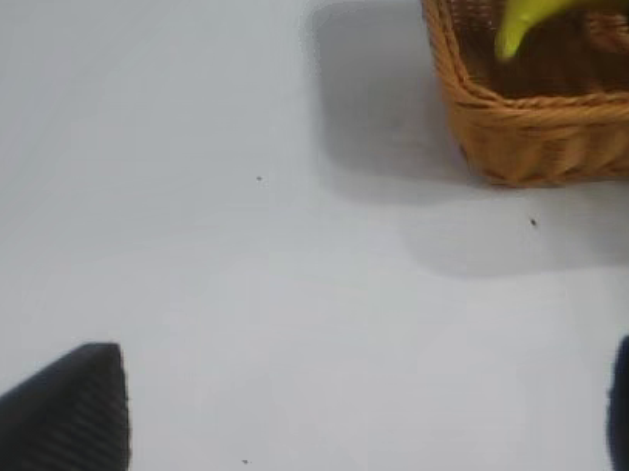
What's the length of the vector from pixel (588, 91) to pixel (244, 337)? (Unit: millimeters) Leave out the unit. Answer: 248
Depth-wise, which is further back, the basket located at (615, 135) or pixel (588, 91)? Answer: pixel (588, 91)
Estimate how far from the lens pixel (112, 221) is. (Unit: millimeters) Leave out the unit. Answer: 422
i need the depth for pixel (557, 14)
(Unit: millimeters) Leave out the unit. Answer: 428
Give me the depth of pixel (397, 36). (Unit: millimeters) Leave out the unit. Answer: 515
